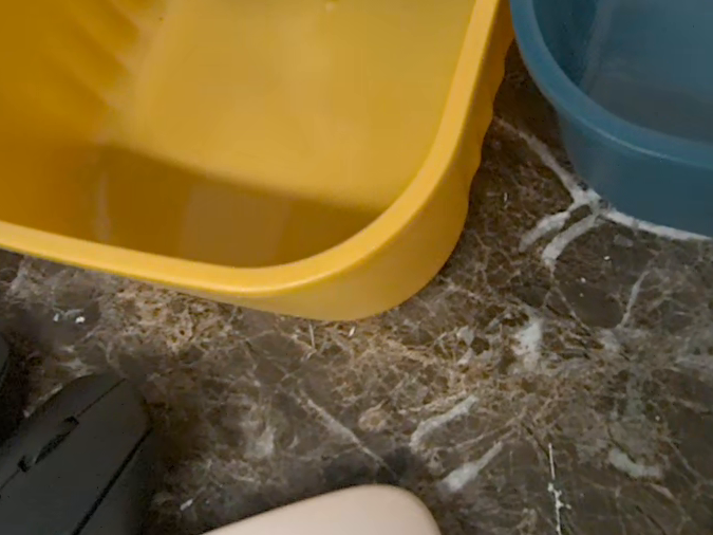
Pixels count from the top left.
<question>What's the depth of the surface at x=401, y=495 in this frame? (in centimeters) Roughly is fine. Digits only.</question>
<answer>20</answer>
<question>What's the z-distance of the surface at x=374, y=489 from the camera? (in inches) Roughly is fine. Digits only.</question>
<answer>8</answer>
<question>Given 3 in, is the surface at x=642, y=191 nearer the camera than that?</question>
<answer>No.</answer>
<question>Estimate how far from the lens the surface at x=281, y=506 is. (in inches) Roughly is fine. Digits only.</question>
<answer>9</answer>
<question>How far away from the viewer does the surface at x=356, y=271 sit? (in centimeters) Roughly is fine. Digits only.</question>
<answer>17</answer>
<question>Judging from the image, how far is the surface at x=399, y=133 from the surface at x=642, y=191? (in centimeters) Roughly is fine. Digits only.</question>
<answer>9</answer>
